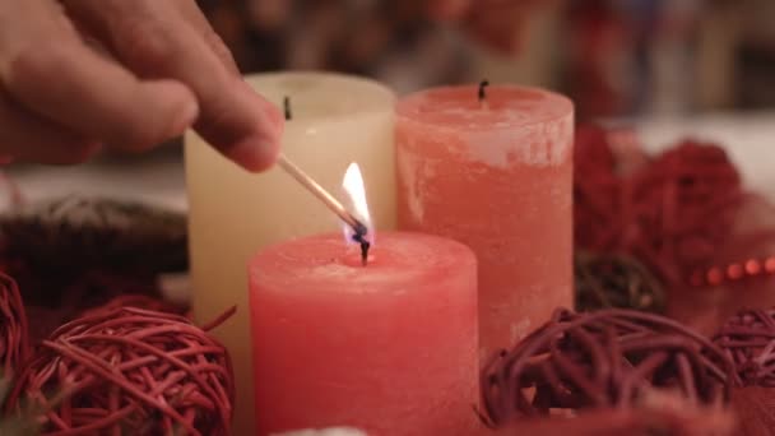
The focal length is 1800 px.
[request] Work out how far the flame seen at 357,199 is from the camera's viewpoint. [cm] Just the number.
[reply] 61.2
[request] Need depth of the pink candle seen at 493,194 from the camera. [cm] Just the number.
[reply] 64.3
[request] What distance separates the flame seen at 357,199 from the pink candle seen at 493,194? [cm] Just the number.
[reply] 5.7
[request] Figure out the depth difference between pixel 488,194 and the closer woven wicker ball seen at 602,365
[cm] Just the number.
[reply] 11.4
